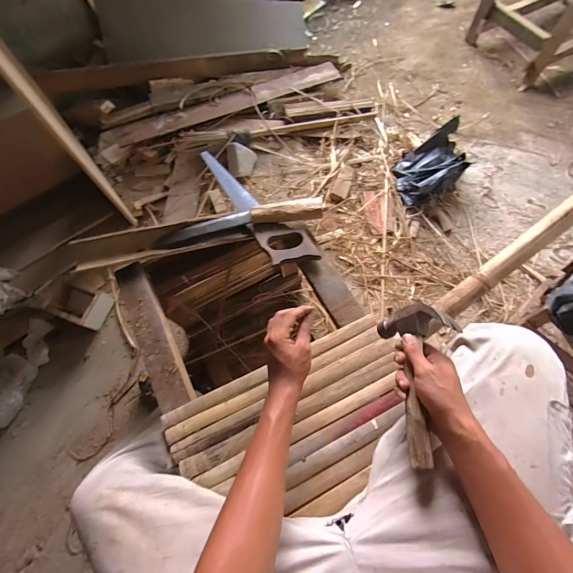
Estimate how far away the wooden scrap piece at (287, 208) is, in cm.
65.4
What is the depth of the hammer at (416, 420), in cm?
41.9
